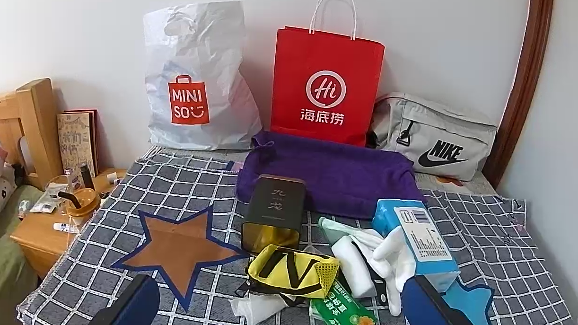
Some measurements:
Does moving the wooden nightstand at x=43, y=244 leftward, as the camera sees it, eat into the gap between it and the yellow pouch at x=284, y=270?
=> No
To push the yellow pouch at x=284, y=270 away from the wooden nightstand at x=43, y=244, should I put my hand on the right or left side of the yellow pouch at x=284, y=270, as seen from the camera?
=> Left
